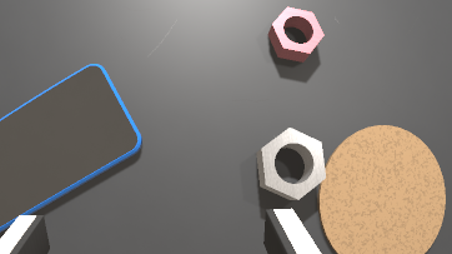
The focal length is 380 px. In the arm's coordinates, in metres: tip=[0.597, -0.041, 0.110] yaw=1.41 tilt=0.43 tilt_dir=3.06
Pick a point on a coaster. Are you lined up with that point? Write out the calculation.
Coaster: pixel (381, 199)
Going straight down, the gripper lands at: (173, 218)
Offset right in the image ~ 0.141 m
Offset up in the image ~ 0.004 m
Image right, in the arm's axes = (cos(yaw), sin(yaw)) = (cos(1.41), sin(1.41)) = (0.160, 0.987)
Image up, in the arm's axes = (-sin(yaw), cos(yaw)) = (-0.987, 0.160)
Move = offset right * image right + offset up * image up = 0.141 * (0.160, 0.987) + 0.004 * (-0.987, 0.160) = (0.019, 0.140) m
Target = tip + move = (0.597, -0.041) + (0.019, 0.140) = (0.616, 0.099) m
Length of the move = sqrt(0.019**2 + 0.140**2) = 0.141 m
Lined up (within 0.02 m)? 0.141 >= 0.02, so no
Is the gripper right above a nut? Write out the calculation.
Nut: pixel (309, 158)
Going straight down, the gripper lands at: (173, 218)
Offset right in the image ~ 0.087 m
Offset up in the image ~ 0.033 m
Image right, in the arm's axes = (cos(yaw), sin(yaw)) = (cos(1.41), sin(1.41)) = (0.160, 0.987)
Image up, in the arm's axes = (-sin(yaw), cos(yaw)) = (-0.987, 0.160)
Move = offset right * image right + offset up * image up = 0.087 * (0.160, 0.987) + 0.033 * (-0.987, 0.160) = (-0.019, 0.091) m
Target = tip + move = (0.597, -0.041) + (-0.019, 0.091) = (0.578, 0.050) m
Length of the move = sqrt((-0.019)**2 + 0.091**2) = 0.093 m
Lined up (within 0.02 m)? 0.093 >= 0.02, so no
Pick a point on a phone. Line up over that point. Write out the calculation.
Phone: pixel (40, 152)
Going straight down, the gripper lands at: (173, 218)
Offset right in the image ~ -0.087 m
Offset up in the image ~ 0.045 m
Image right, in the arm's axes = (cos(yaw), sin(yaw)) = (cos(1.41), sin(1.41)) = (0.160, 0.987)
Image up, in the arm's axes = (-sin(yaw), cos(yaw)) = (-0.987, 0.160)
Move = offset right * image right + offset up * image up = -0.087 * (0.160, 0.987) + 0.045 * (-0.987, 0.160) = (-0.058, -0.079) m
Target = tip + move = (0.597, -0.041) + (-0.058, -0.079) = (0.539, -0.120) m
Length of the move = sqrt((-0.058)**2 + (-0.079)**2) = 0.098 m
Lined up before moving (within 0.02 m)? 0.098 >= 0.02, so no
